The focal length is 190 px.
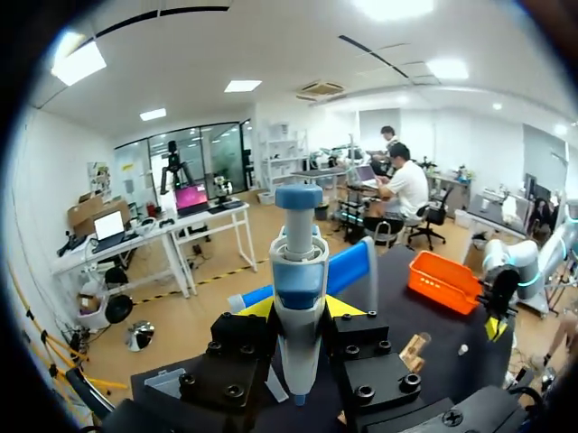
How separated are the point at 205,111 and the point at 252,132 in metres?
1.509

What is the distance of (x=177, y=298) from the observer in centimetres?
156.8

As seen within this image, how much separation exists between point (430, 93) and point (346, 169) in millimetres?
2673

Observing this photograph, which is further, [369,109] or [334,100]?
[369,109]

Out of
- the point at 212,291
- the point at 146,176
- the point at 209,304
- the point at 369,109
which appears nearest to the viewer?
the point at 209,304

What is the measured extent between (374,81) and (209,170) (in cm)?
489.1

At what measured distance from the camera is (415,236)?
2437mm

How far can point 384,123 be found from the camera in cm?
488.4

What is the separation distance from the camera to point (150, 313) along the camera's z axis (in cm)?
131.8

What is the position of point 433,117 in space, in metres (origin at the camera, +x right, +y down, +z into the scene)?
(3.519, -2.827, 3.484)

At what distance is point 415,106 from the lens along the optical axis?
370.2cm

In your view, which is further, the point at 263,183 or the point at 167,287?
the point at 263,183

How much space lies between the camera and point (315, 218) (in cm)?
322.3

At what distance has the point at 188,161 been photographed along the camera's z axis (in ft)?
15.353

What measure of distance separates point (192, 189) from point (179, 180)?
0.991m

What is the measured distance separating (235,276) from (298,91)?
13.241 ft

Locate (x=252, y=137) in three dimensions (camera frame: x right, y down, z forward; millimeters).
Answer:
(-1202, -2321, 4566)

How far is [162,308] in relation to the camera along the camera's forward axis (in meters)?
1.399

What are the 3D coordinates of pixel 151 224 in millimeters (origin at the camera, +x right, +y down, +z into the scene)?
(-1246, -14, 1280)

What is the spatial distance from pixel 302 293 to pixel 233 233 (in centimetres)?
308.9

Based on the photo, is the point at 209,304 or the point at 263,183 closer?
the point at 209,304

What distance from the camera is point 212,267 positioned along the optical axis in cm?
210.2

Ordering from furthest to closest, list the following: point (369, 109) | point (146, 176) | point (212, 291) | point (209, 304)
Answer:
point (369, 109)
point (146, 176)
point (212, 291)
point (209, 304)
